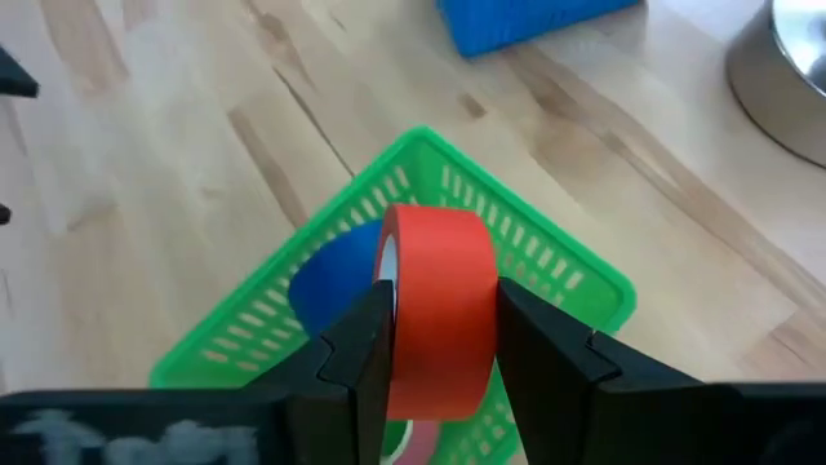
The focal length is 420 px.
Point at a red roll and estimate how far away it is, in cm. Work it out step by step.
Pixel: (436, 258)
Opposite edges: (436, 208), (436, 419)
Size in pixels = 419 - 208 = 211 px
Physical size ≈ 5.4 cm
Depth = focal length * physical size / size in pixels = 420 * 5.4 / 211 = 10.7 cm
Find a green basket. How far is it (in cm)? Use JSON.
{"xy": [251, 333], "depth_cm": 19.2}
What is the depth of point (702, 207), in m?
0.208
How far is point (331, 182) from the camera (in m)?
0.245
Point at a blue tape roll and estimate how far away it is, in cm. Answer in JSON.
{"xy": [333, 278], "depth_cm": 16.2}
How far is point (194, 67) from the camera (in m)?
0.298
